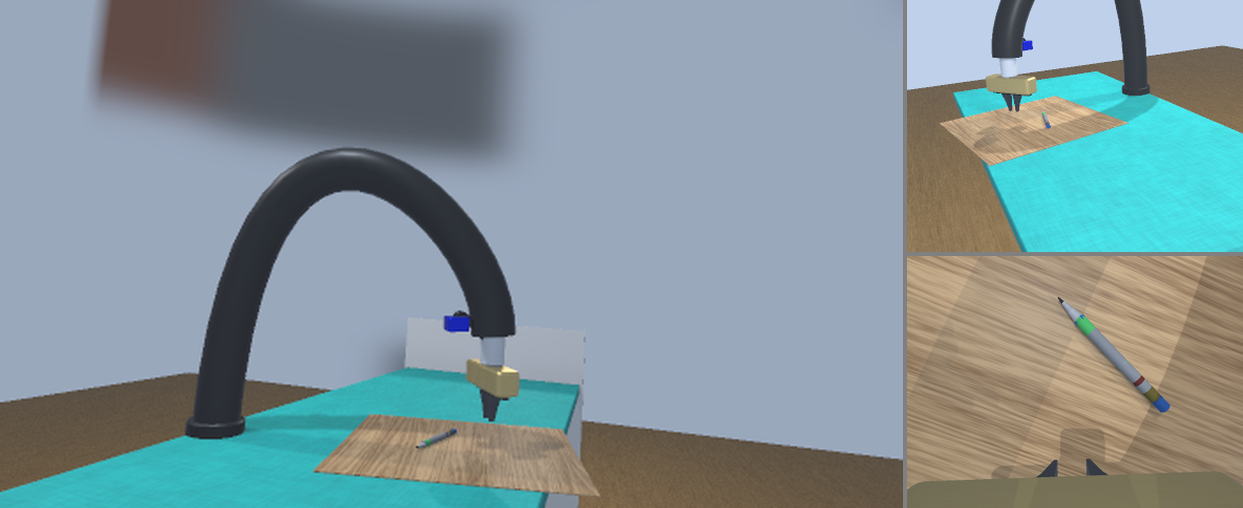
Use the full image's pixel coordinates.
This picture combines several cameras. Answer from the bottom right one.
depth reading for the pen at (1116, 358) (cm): 17.6
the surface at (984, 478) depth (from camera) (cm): 18.8
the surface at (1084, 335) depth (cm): 18.4
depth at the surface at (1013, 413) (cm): 18.5
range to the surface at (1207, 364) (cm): 19.1
